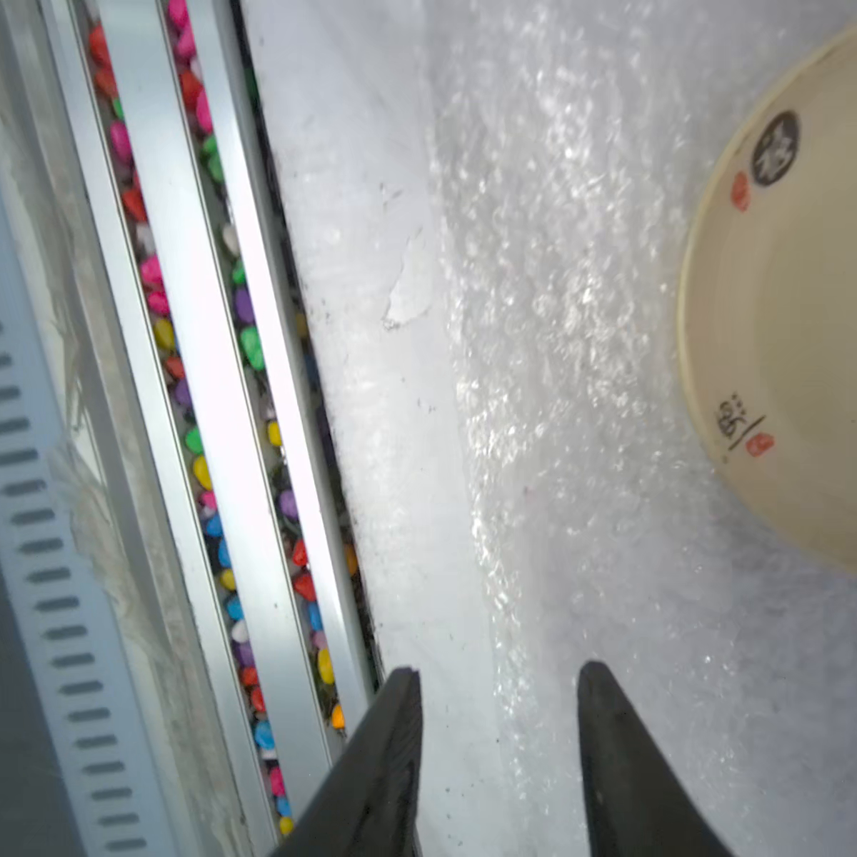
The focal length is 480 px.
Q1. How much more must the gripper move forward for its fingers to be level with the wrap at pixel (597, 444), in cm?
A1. 8.8 centimeters more.

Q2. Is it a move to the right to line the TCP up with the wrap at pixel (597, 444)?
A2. Yes.

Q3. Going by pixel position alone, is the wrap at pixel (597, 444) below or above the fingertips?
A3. The wrap at pixel (597, 444) appears above the fingertips in the photo.

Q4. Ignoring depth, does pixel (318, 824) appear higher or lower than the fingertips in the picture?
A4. Pixel (318, 824) is lower in the picture.

